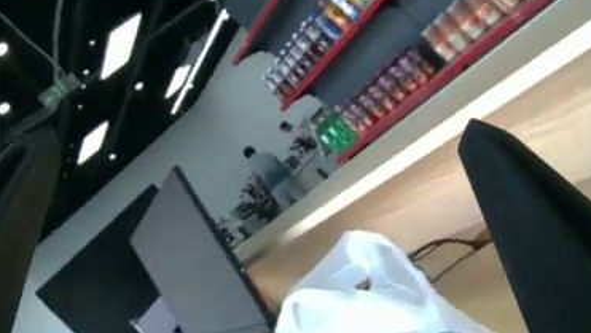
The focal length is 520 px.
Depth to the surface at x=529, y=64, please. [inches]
About 20.0 inches.

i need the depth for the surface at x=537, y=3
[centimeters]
About 195.6 centimeters.

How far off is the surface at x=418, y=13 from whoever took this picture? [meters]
About 2.423 meters.

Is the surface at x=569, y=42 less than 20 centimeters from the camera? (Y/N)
N.

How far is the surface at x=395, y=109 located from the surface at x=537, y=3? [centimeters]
About 72.2 centimeters.

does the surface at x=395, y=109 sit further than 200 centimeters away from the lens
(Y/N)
Y.

